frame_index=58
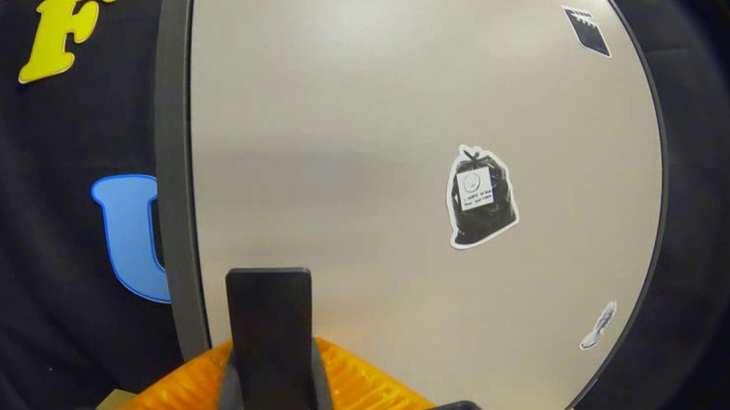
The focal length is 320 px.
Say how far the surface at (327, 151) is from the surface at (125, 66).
The estimated distance from the surface at (125, 66) to the surface at (327, 151) is 608mm.
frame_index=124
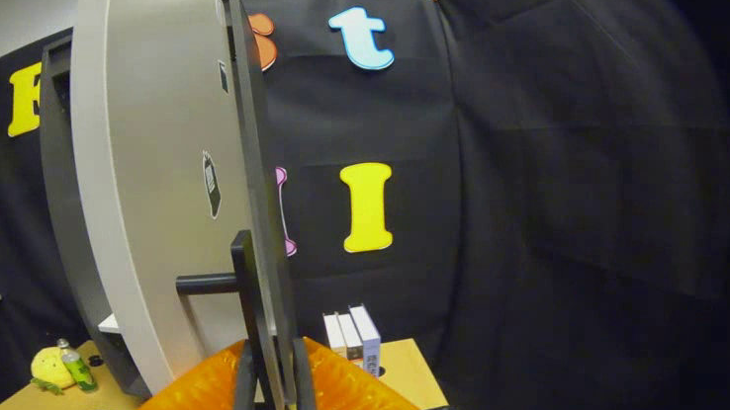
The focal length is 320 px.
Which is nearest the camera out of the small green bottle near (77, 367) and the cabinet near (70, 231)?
Between the small green bottle near (77, 367) and the cabinet near (70, 231), the one more in the foreground is the cabinet.
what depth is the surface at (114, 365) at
Looking through the camera, the surface at (114, 365) is about 425mm away.
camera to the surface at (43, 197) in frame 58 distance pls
The surface at (43, 197) in frame 58 appears at a camera distance of 420mm.
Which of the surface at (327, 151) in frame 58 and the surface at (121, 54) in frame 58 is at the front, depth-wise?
Checking the surface at (327, 151) in frame 58 against the surface at (121, 54) in frame 58, the one with less depth is the surface at (327, 151) in frame 58.
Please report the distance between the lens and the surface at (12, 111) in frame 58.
The range from the camera to the surface at (12, 111) in frame 58 is 361mm.
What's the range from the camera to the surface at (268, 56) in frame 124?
The camera sees the surface at (268, 56) in frame 124 at a depth of 813mm.
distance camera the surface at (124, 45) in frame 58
The distance from the camera to the surface at (124, 45) in frame 58 is 440mm.
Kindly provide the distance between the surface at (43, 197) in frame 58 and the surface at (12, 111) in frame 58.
The distance from the surface at (43, 197) in frame 58 to the surface at (12, 111) in frame 58 is 266mm.
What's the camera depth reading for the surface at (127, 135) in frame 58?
The surface at (127, 135) in frame 58 sits 469mm from the camera.
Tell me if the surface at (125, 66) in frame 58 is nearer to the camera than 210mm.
Nope.
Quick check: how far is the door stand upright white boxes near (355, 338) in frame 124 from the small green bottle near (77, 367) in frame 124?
Between the door stand upright white boxes near (355, 338) in frame 124 and the small green bottle near (77, 367) in frame 124, the distance is 698mm.
